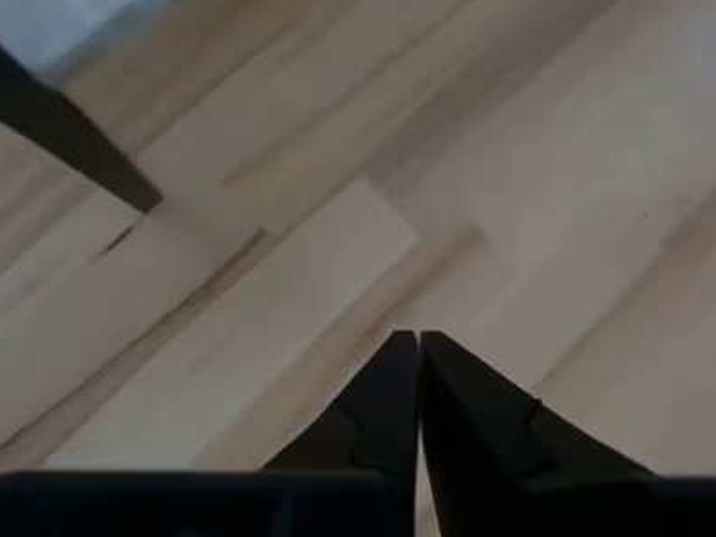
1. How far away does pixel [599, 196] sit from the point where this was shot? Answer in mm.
About 294 mm
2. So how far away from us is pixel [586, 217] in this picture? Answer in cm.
About 29.3 cm
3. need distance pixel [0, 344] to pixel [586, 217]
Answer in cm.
About 27.5 cm
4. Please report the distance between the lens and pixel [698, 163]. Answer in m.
About 0.304 m
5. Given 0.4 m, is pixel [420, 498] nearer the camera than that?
Yes
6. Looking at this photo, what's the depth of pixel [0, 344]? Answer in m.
About 0.247 m
